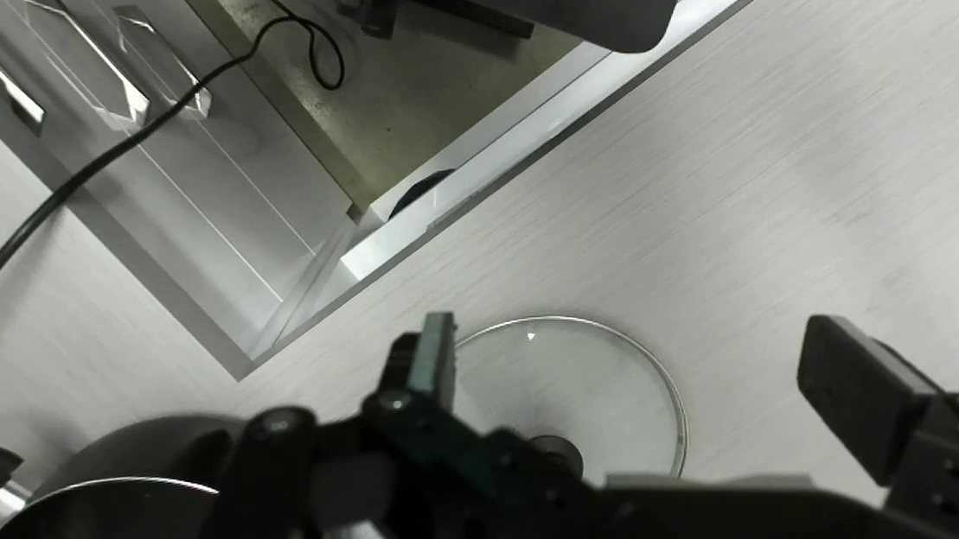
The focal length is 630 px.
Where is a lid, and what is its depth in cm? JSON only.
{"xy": [557, 377], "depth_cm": 52.9}
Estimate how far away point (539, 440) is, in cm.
52.7
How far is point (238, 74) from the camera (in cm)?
121.4
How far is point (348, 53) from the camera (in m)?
1.325
